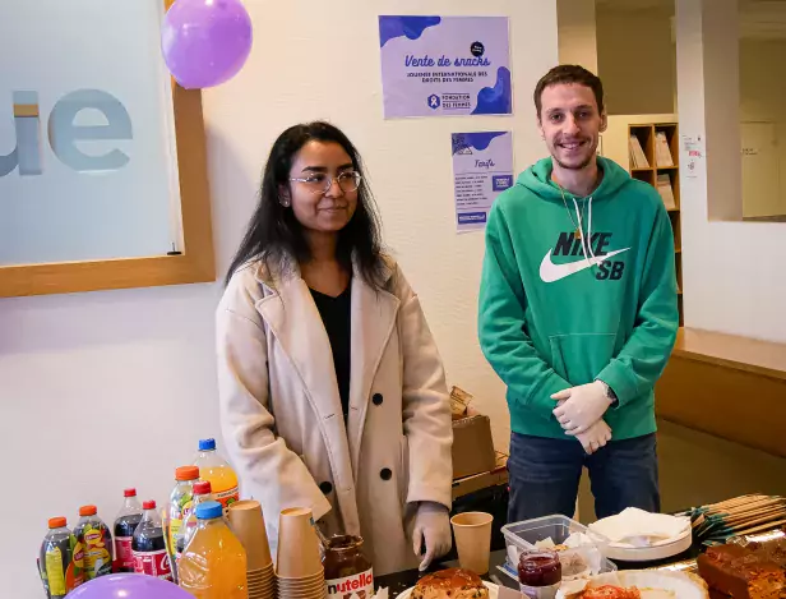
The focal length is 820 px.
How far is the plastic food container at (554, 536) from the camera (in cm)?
150.2
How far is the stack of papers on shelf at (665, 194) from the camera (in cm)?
742.2
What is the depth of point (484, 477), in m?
2.713
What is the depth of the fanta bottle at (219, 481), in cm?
192.5
